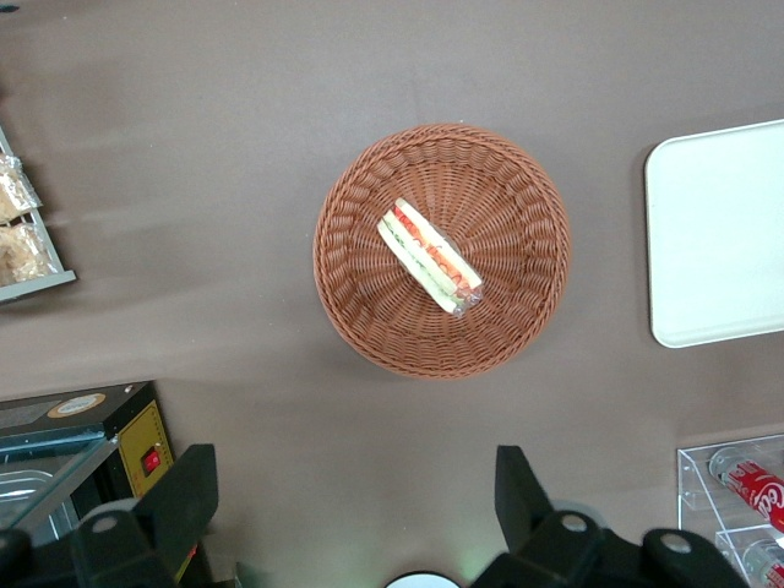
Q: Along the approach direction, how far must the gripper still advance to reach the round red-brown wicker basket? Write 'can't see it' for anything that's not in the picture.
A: 41.4 centimeters
